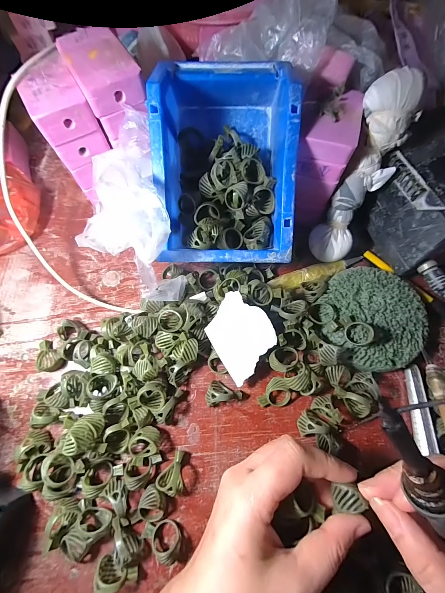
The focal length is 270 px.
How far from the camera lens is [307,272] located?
288 millimetres

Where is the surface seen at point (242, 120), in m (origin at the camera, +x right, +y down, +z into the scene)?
(0.021, -0.186, 0.280)

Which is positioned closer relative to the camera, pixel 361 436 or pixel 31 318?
pixel 361 436

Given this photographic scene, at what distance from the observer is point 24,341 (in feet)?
0.915

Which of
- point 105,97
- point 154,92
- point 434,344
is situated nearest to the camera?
point 154,92

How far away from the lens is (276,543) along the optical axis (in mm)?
158

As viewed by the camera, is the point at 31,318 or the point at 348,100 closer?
the point at 348,100

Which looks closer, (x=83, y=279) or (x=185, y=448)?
(x=185, y=448)

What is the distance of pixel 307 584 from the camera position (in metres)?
0.148

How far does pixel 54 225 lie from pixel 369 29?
40.3cm

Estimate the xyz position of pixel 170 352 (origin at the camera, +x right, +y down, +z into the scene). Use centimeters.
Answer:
(-4.8, 5.2, 24.4)

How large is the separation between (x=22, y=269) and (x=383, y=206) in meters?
0.402

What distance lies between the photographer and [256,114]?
28.0 centimetres

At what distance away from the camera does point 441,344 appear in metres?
0.272

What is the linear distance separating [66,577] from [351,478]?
24.1 centimetres

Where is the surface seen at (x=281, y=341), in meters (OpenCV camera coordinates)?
(0.053, 0.041, 0.242)

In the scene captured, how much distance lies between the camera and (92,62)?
0.231 meters

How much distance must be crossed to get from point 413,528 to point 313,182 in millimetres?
265

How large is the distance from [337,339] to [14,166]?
416 millimetres

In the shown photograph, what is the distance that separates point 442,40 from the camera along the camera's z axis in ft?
0.920

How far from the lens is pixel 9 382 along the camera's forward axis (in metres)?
0.266

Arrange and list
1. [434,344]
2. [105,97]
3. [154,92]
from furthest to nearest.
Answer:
1. [434,344]
2. [105,97]
3. [154,92]

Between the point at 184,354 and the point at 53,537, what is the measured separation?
0.174 metres
